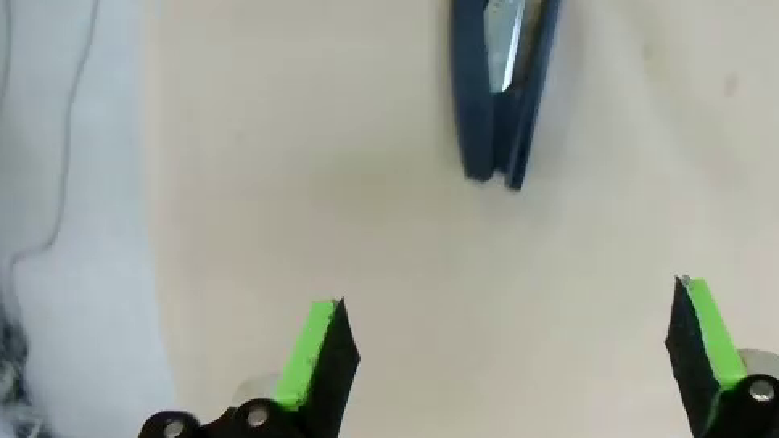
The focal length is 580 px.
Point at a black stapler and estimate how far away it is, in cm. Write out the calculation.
Location: (501, 37)
Opposite edges: (452, 65), (544, 80)
Apparent size = sqrt((544 - 452)^2 + (80 - 65)^2) = 93 px
Actual size: about 5.0 cm
Depth = focal length * actual size / apparent size = 580 * 5.0 / 93 = 31.2 cm
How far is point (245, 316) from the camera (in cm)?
35.5
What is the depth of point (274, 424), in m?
0.09
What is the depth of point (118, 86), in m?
1.21
